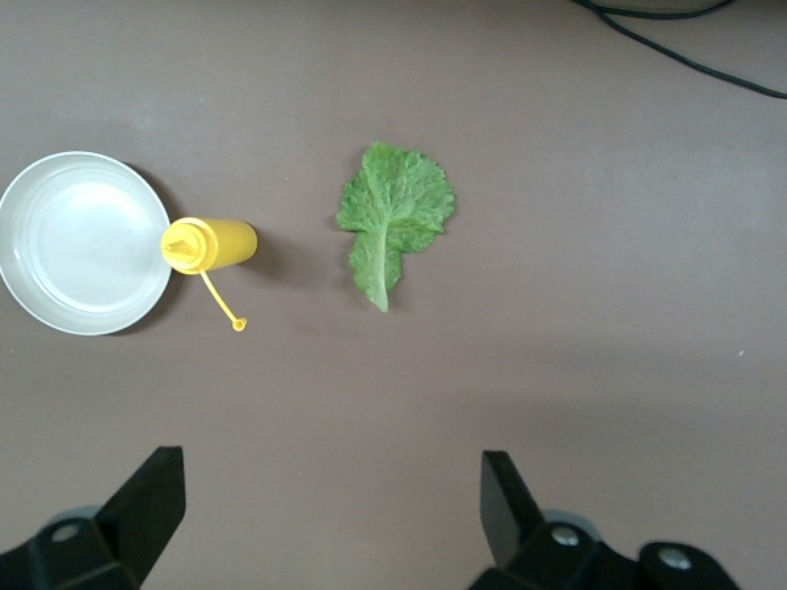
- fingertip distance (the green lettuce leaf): 397 mm.
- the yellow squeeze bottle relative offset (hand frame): Left by 128 mm, up by 56 mm, forward by 258 mm.
